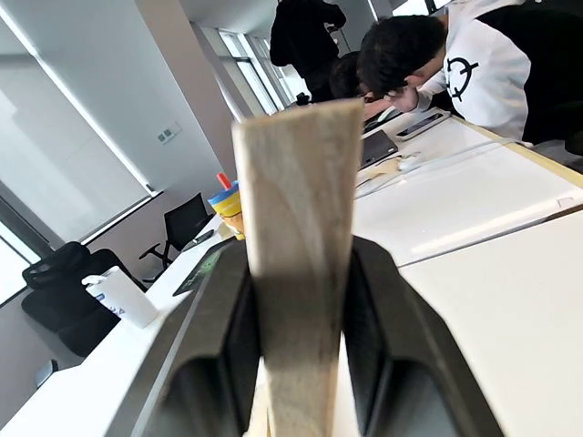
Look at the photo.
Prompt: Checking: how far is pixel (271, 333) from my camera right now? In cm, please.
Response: 7.7 cm

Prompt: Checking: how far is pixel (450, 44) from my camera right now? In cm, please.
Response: 67.7 cm

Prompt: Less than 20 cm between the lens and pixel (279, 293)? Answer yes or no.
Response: yes

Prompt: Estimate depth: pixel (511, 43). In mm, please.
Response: 576 mm

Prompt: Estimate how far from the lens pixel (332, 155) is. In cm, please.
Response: 6.0 cm

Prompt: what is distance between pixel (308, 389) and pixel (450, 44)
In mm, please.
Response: 863 mm

